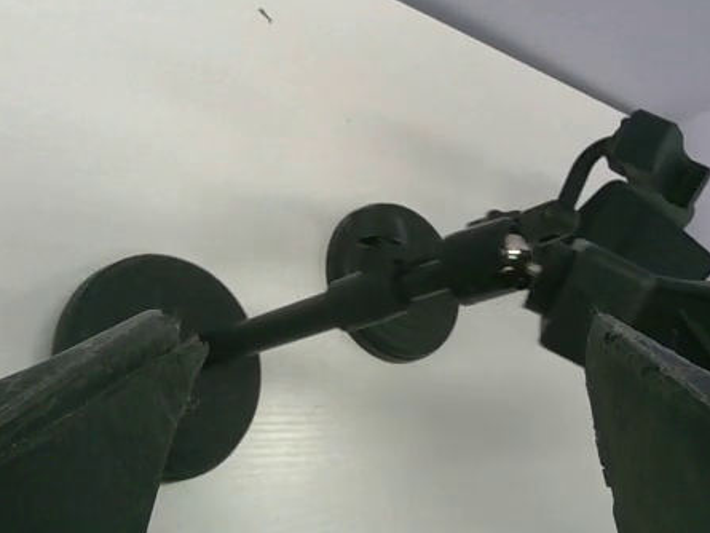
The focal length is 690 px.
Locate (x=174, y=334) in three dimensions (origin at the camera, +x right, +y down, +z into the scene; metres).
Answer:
(-0.037, 0.014, 0.147)

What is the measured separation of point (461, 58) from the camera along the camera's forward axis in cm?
62.2

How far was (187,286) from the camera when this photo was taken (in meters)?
0.370

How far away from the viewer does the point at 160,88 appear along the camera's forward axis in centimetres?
41.5

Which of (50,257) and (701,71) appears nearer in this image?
(50,257)

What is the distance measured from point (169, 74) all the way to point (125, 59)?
27 mm

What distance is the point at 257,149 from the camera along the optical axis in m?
0.447

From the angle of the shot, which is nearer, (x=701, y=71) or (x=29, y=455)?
(x=29, y=455)

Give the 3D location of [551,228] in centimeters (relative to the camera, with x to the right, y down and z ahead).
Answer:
(10.9, -2.1, 37.7)

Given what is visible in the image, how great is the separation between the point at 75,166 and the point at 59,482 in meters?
0.300

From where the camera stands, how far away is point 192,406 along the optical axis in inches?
13.98

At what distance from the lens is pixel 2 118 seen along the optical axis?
35.3 centimetres

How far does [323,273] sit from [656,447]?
35.8 centimetres

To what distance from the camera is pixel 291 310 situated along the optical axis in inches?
11.86

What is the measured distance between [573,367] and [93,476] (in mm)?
544

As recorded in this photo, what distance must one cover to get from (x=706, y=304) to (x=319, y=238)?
268mm

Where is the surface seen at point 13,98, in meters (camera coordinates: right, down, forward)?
(-0.172, -0.086, 0.359)

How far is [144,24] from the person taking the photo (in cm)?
42.0

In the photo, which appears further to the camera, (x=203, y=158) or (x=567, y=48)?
(x=567, y=48)

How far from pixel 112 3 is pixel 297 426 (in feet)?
0.888

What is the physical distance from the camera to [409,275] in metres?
0.262

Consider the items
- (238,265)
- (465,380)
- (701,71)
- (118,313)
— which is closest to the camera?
(118,313)

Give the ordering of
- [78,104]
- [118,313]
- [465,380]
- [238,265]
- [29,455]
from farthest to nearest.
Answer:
1. [465,380]
2. [238,265]
3. [78,104]
4. [118,313]
5. [29,455]
